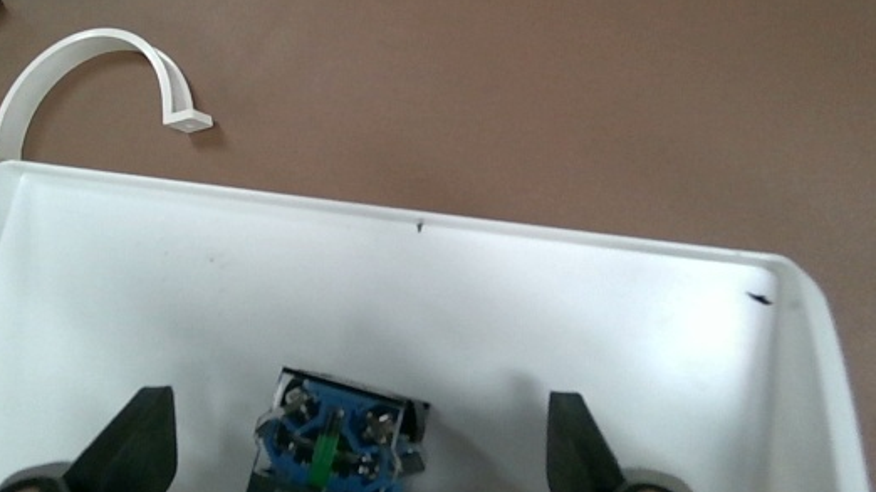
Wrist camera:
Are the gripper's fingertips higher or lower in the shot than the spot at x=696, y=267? lower
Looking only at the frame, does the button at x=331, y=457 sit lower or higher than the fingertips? lower
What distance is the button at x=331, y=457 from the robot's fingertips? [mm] approximately 15 mm
